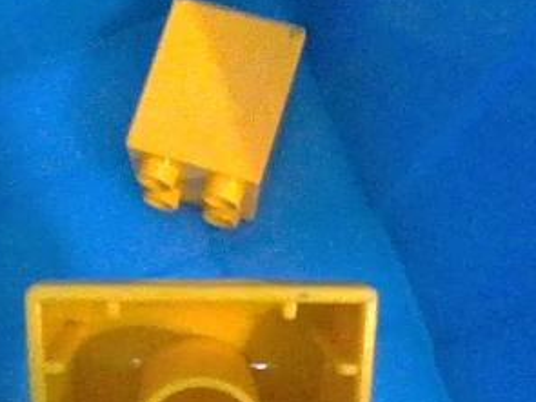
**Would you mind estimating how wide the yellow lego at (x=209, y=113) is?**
Around 0.032 m.

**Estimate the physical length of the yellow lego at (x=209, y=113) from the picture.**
Around 0.046 m.

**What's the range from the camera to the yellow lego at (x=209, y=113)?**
Around 0.159 m.

